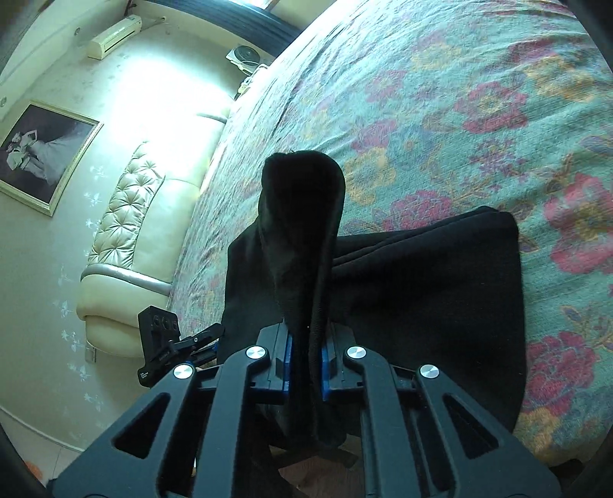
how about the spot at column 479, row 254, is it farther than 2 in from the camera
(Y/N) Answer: Y
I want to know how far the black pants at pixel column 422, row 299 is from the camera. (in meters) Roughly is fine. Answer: about 0.15 m
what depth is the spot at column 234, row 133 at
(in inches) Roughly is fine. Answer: about 45 in
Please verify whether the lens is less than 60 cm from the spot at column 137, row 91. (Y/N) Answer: N
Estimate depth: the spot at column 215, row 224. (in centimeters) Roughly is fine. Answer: about 78 cm
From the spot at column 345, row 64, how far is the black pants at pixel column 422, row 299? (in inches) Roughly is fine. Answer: about 21 in
